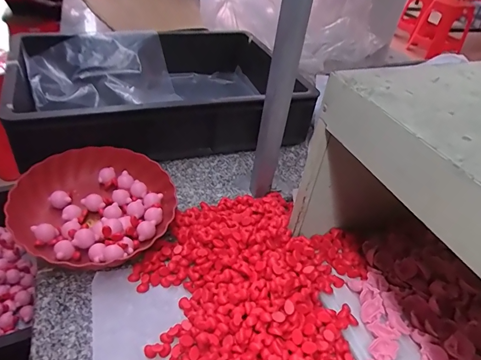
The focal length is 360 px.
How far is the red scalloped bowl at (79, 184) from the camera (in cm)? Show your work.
Opposite edges: (4, 208), (176, 208)
Actual size: about 27.6 cm
Apparent size = 176 - 4 = 172 px
Depth = focal length * actual size / apparent size = 360 * 27.6 / 172 = 57.8 cm
